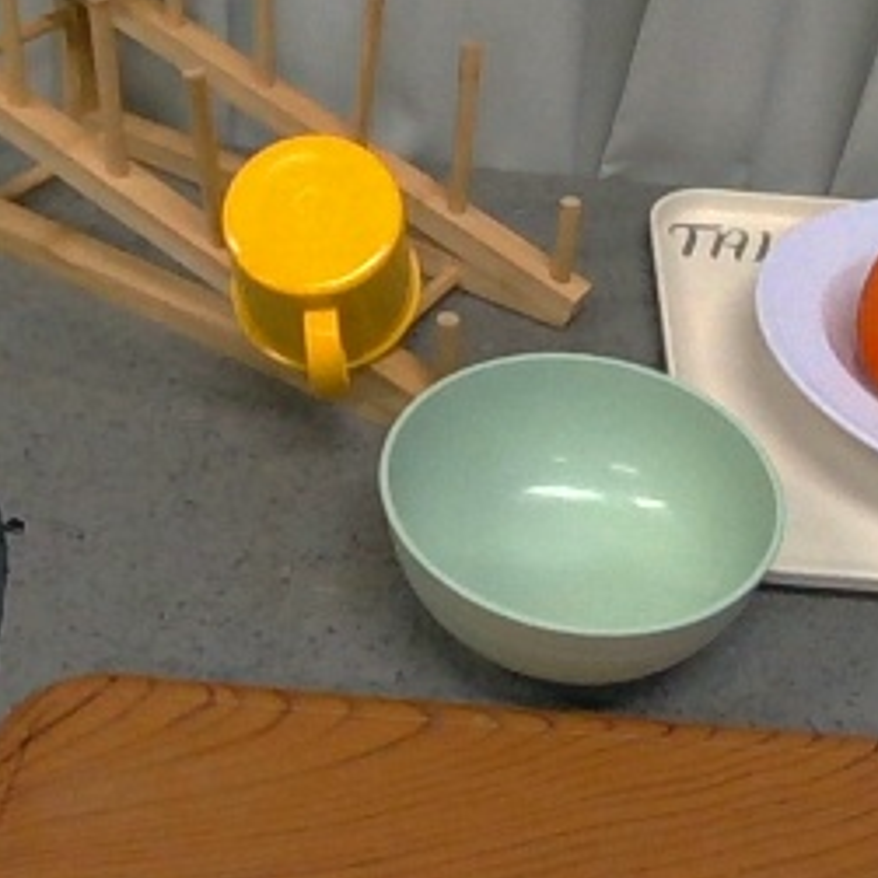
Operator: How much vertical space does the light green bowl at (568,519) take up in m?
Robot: 0.057
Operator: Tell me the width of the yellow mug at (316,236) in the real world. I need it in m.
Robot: 0.068
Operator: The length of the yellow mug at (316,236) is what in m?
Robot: 0.096
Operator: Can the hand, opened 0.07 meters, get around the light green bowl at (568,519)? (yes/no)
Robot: no
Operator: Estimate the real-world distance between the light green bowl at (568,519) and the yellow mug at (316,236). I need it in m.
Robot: 0.142
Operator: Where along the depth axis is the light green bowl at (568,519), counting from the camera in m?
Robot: 0.526
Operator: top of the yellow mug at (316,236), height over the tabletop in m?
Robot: 0.118
